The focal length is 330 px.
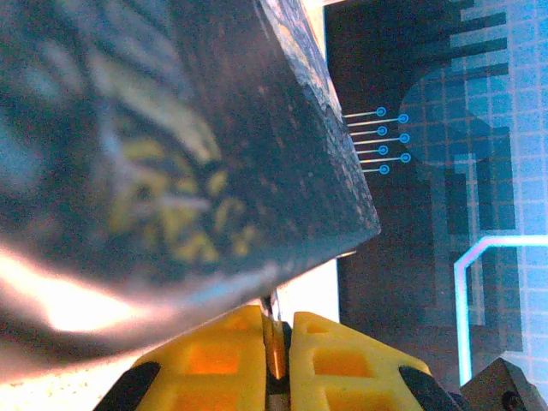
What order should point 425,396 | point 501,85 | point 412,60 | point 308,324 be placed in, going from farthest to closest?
point 412,60
point 501,85
point 308,324
point 425,396

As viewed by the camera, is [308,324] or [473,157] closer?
[308,324]

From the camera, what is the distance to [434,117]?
59.9 cm

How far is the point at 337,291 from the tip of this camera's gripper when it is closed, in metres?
0.536

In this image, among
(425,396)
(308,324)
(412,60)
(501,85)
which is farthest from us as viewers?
(412,60)

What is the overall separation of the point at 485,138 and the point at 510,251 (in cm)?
19.6

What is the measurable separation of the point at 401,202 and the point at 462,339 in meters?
0.261

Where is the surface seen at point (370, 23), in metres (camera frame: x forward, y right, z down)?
(0.639, 0.186, -0.351)

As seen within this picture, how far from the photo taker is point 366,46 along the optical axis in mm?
642

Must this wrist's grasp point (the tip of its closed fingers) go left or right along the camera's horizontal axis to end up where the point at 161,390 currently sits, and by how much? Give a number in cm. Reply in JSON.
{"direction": "left", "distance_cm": 2.0}

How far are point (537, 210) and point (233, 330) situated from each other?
64.3 centimetres

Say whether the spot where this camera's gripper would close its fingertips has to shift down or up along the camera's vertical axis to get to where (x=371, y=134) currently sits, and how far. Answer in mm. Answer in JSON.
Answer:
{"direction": "up", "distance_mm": 171}

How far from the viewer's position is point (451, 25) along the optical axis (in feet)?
1.936

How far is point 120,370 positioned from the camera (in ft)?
0.459

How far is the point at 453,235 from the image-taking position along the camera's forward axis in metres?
0.586

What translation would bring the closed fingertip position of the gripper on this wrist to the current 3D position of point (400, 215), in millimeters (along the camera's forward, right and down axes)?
(525, 234, -15)

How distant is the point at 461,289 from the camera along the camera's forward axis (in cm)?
58.0

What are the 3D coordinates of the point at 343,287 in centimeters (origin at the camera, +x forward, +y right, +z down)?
(65.4, 13.7, 16.1)

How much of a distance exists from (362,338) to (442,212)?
0.592m

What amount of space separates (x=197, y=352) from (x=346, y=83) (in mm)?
666

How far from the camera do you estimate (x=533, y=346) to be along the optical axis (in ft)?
1.778

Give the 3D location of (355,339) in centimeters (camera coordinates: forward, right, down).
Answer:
(7.2, 1.8, 2.9)

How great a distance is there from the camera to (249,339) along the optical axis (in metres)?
0.072

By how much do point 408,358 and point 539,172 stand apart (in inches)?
24.97

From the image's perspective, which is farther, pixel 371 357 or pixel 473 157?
pixel 473 157

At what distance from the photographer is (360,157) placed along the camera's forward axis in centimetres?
64.5

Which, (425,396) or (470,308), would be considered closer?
(425,396)
